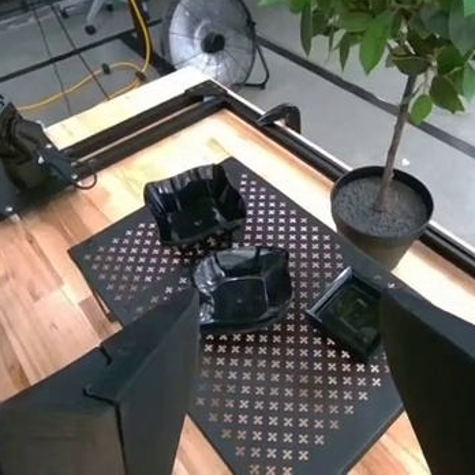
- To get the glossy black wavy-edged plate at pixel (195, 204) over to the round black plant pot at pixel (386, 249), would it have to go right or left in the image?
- right
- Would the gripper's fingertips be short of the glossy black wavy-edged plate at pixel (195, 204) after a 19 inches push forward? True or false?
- false
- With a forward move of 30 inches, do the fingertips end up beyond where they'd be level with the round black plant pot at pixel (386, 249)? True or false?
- true
